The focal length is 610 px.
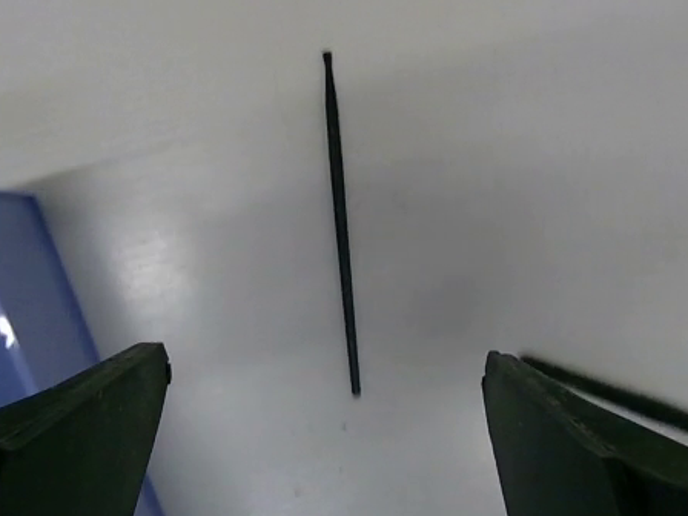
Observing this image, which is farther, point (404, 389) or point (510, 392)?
point (404, 389)

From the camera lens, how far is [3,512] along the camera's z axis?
0.079 meters

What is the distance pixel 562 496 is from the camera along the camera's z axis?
0.092 m

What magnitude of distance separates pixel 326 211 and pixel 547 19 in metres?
0.145

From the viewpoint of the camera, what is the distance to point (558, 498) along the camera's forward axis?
0.095 metres

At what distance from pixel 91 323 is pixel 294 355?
0.317 ft

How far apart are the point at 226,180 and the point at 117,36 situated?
0.260 feet

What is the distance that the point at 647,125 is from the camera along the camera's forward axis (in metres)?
0.314

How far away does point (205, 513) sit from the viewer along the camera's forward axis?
11.56 inches

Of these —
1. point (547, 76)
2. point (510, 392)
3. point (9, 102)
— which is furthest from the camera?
point (547, 76)

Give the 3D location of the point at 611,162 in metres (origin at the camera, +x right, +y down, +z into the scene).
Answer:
(0.138, -0.049, 0.312)

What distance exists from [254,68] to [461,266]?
138mm

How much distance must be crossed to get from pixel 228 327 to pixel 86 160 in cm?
10.0

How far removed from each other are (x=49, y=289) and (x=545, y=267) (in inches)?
9.26

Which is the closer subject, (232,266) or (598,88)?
(232,266)

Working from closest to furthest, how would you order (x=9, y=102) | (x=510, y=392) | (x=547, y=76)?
(x=510, y=392) < (x=9, y=102) < (x=547, y=76)

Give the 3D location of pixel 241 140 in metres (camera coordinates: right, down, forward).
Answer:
(-0.048, -0.055, 0.286)

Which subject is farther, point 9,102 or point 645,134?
point 645,134

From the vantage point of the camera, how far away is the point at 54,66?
0.273m

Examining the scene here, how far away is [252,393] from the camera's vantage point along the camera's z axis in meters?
0.293

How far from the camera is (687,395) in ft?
1.074

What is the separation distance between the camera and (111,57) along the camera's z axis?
0.276 m

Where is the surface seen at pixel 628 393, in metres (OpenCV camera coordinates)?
(0.154, 0.074, 0.321)
